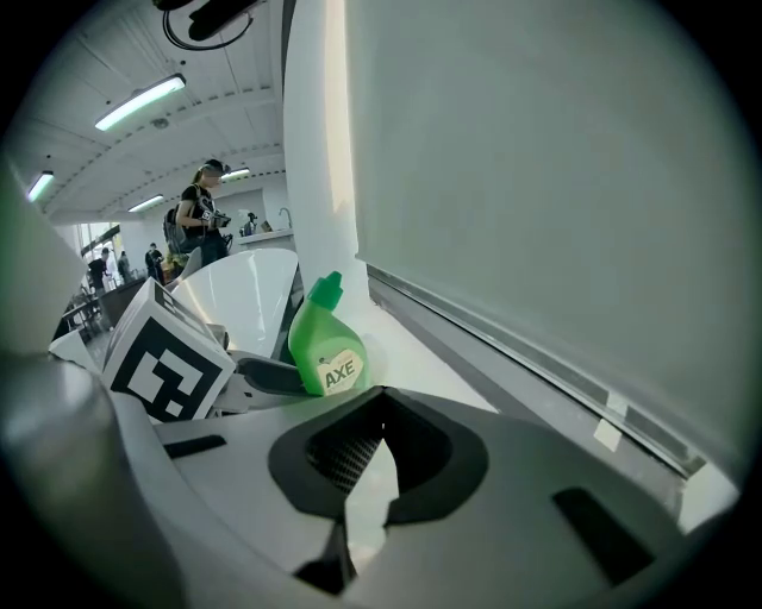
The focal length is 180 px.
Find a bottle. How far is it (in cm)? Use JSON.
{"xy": [329, 353], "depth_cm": 17.9}
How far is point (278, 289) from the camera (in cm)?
57.9
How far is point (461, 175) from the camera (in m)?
0.135
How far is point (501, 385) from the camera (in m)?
0.237
